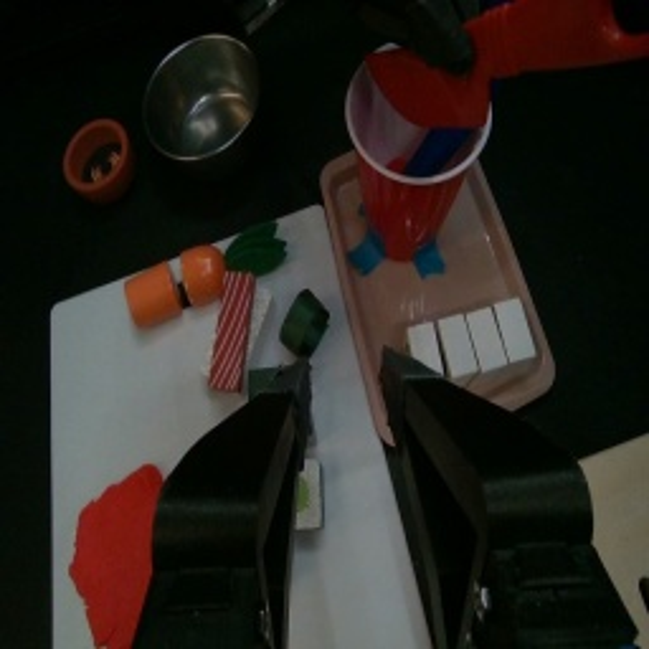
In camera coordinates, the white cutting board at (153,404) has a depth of 328 millimeters.
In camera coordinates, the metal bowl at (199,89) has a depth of 406 millimeters.
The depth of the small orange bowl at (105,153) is 400 millimeters.
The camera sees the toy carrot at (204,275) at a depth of 331 millimeters.
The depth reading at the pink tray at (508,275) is 332 millimeters.
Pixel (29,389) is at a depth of 343 millimeters.
